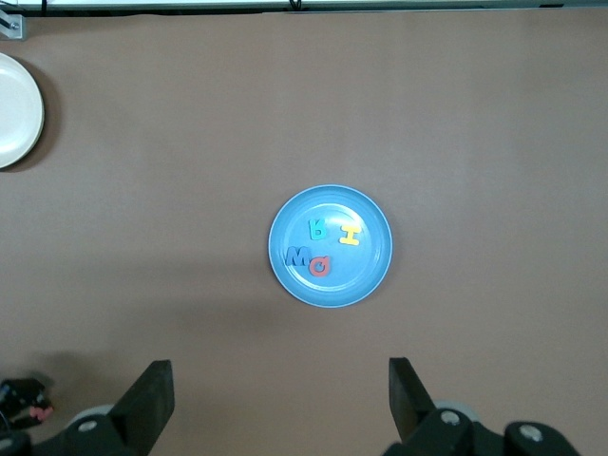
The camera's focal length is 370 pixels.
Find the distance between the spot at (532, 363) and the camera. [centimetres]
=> 60.0 cm, roughly.
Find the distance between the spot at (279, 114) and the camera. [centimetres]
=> 61.3 cm, roughly.
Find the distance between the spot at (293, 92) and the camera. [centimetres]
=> 61.1 cm, roughly.
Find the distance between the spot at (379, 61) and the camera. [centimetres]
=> 60.4 cm, roughly.
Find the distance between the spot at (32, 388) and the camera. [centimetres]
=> 59.6 cm, roughly.
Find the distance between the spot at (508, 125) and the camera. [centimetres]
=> 59.6 cm, roughly.
